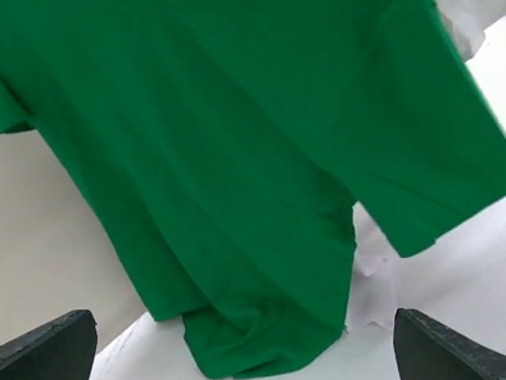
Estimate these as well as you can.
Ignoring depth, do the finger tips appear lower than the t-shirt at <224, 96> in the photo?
Yes.
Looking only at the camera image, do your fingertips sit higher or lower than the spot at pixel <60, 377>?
The fingertips are higher in the camera image.
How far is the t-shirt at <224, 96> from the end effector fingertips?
The distance separating the t-shirt at <224, 96> from the fingertips is 344 millimetres.
